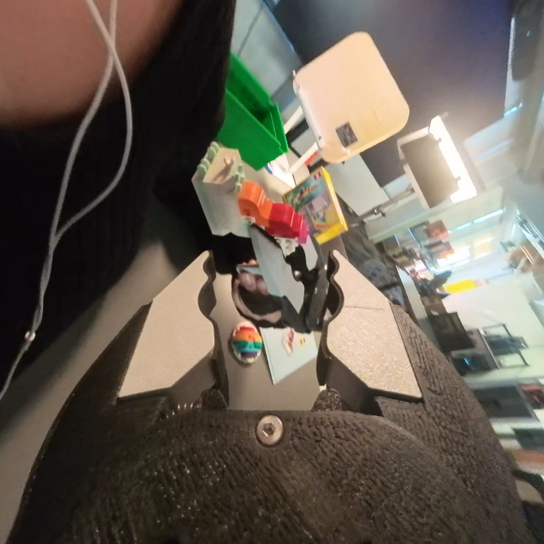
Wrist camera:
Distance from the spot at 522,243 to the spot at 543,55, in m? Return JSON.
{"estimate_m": 3.83}
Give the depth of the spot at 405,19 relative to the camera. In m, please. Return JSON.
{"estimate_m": 1.23}
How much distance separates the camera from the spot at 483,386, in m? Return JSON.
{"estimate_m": 1.63}
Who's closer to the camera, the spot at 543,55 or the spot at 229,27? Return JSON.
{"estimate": "spot at 229,27"}
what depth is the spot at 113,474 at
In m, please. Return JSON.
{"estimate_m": 0.04}
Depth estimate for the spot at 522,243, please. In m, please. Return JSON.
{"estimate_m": 4.85}
